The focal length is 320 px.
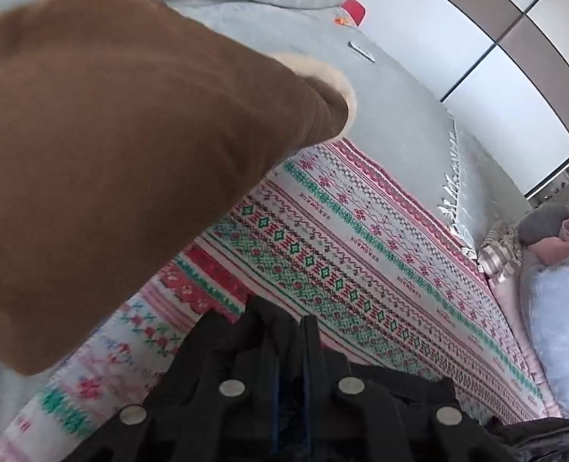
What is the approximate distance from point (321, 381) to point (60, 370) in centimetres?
14.2

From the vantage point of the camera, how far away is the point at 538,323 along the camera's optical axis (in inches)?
12.35

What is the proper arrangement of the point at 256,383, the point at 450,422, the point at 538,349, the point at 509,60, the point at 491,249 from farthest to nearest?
the point at 509,60, the point at 491,249, the point at 538,349, the point at 256,383, the point at 450,422

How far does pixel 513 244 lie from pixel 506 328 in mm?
147

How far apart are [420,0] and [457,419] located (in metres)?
1.986

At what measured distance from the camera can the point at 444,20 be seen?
1.347 metres

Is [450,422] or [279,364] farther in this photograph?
[279,364]

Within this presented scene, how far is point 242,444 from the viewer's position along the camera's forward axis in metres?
0.064

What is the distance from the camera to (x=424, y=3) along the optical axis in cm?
133.1

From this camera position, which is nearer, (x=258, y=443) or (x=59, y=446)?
(x=258, y=443)

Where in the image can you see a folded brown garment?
(69, 143)

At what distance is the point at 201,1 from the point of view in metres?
0.484

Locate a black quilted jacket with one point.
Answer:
[406, 391]

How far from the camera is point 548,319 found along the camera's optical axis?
305 millimetres

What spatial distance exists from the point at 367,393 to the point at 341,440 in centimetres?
1.5

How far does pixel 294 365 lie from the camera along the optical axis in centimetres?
10.1

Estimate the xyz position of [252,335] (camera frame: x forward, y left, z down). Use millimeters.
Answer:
(115, 12, 39)

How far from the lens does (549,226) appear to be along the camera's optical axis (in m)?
0.383

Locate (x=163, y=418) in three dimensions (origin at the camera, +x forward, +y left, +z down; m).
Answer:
(0.067, 0.031, 0.047)
